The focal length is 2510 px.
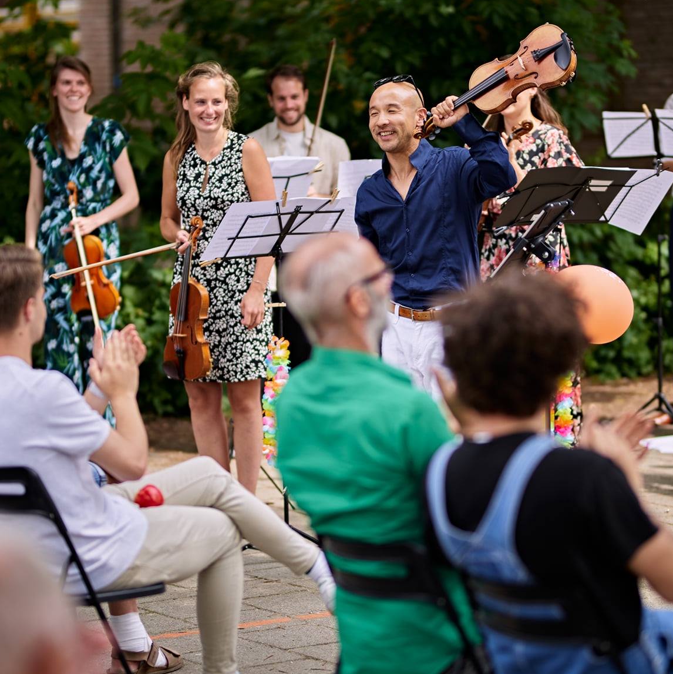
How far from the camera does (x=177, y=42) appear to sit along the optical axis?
18.0m

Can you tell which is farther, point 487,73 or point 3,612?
point 487,73

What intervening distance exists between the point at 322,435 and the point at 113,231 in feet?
28.9

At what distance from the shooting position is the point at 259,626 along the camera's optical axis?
9.07m

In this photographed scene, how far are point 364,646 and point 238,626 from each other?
3.39m

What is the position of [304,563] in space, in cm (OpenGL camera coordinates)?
(-9, -66, -729)

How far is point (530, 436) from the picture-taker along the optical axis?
186 inches

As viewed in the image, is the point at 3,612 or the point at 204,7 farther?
the point at 204,7

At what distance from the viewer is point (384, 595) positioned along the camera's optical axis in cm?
530

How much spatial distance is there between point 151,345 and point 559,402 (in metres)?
5.18

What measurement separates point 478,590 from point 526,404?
367 millimetres

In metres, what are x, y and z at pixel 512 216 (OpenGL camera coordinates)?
(0.69, 0.47, -9.90)

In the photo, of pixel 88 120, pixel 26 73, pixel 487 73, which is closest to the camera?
pixel 487 73

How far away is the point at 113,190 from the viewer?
14.5m

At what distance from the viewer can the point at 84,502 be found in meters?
6.42

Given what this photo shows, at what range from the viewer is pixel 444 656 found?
542cm

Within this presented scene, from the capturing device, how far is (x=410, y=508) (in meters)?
5.29

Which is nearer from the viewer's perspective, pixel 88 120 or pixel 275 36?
pixel 88 120

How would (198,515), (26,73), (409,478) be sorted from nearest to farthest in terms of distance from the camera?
(409,478)
(198,515)
(26,73)

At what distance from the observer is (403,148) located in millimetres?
9730

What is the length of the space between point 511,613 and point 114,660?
367 cm

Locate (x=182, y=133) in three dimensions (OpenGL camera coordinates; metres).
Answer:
(-0.70, 0.93, -11.49)

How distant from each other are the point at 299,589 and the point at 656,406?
324 inches
